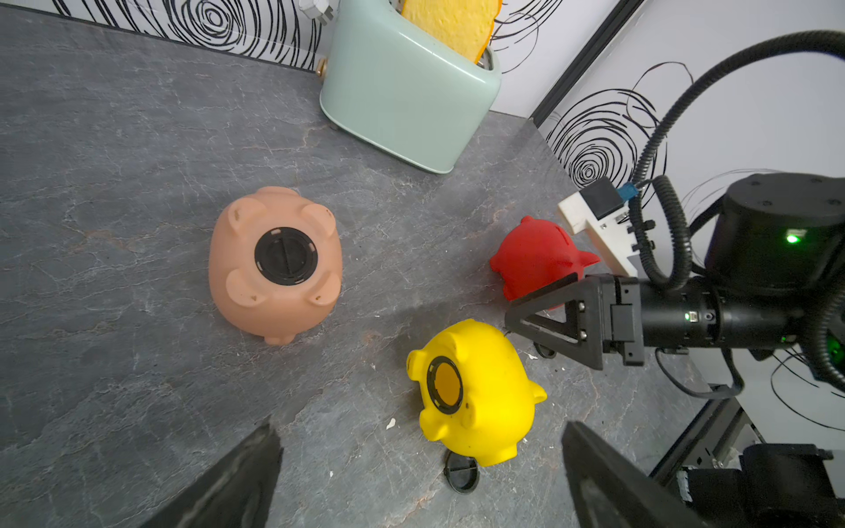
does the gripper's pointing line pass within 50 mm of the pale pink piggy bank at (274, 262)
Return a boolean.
False
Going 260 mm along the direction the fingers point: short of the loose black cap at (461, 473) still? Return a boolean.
False
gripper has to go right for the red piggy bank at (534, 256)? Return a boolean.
True
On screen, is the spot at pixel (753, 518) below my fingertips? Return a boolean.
True
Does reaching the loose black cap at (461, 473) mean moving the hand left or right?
Right
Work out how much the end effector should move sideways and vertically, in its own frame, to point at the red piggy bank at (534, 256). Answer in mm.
150 mm to the right / 74 mm down
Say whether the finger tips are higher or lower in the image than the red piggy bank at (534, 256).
Lower
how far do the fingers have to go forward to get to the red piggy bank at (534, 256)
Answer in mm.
About 286 mm
